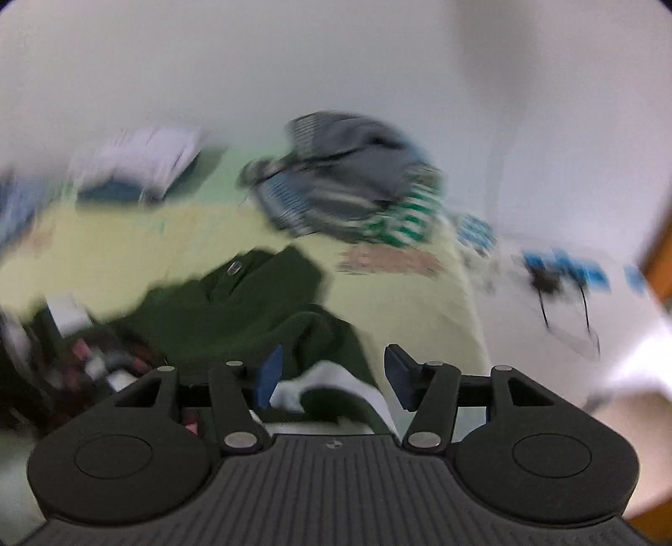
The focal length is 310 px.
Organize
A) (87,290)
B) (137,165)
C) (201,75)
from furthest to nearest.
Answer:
1. (201,75)
2. (137,165)
3. (87,290)

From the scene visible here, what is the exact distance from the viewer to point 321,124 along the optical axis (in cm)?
42.7

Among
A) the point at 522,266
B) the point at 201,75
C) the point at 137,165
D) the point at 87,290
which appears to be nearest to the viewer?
the point at 87,290

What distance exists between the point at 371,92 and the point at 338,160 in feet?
0.790

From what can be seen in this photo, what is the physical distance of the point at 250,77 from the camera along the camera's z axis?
52.7 centimetres

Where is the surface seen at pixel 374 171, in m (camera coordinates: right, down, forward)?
(0.053, -0.133, 0.400)

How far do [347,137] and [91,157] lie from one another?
0.461m

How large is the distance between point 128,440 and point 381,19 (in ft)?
2.149

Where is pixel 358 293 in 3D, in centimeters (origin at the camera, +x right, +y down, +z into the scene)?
(2.6, 2.3, 32.9)

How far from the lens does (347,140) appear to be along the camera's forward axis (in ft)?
1.349

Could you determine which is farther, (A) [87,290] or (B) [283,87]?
(B) [283,87]

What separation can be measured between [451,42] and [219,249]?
563 millimetres

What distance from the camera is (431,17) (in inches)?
16.72

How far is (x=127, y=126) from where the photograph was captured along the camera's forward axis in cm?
57.9

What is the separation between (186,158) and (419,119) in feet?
1.507

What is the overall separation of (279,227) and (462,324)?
26.2 centimetres

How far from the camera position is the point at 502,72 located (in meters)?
0.475

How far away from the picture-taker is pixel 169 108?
56.1 centimetres

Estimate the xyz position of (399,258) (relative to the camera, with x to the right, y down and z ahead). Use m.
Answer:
(0.080, -0.017, 0.379)

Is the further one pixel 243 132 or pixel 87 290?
pixel 243 132

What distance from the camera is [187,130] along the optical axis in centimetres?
53.5

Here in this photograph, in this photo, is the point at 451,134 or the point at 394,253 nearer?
the point at 394,253

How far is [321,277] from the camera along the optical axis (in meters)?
0.332
